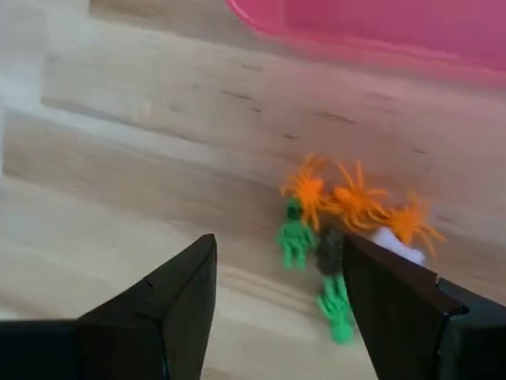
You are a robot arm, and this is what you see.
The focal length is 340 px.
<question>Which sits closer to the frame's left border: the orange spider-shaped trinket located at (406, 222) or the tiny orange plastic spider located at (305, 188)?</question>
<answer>the tiny orange plastic spider</answer>
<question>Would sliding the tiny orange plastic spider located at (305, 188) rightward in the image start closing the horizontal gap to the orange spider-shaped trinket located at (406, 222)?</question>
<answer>yes</answer>
